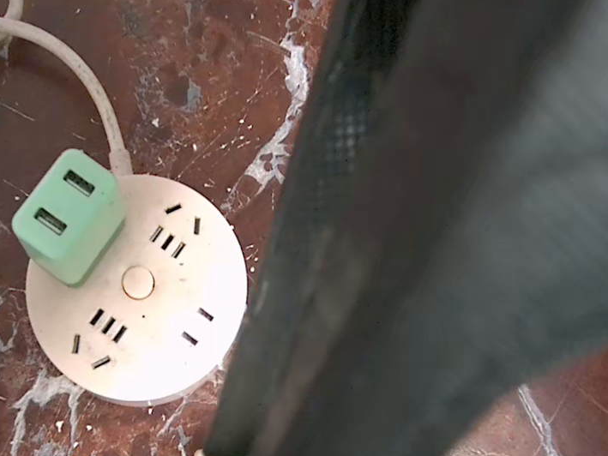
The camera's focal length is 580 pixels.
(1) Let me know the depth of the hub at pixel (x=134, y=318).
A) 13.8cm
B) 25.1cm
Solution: B
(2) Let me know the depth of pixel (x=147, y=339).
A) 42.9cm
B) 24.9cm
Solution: B
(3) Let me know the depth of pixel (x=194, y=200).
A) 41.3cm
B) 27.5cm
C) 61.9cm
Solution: B
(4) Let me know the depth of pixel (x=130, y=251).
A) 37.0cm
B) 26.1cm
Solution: B
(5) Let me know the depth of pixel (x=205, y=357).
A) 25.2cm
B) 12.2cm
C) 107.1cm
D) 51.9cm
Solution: A
